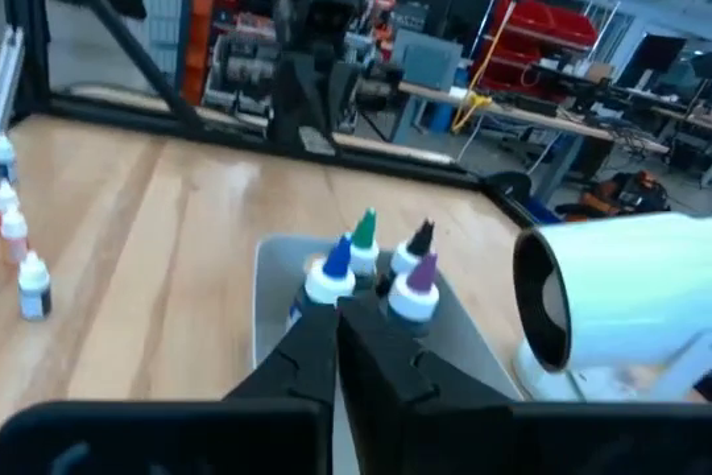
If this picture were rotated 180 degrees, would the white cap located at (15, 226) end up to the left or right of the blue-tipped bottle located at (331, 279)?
Right.
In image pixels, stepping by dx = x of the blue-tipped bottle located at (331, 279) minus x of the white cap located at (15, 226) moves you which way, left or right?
Right.
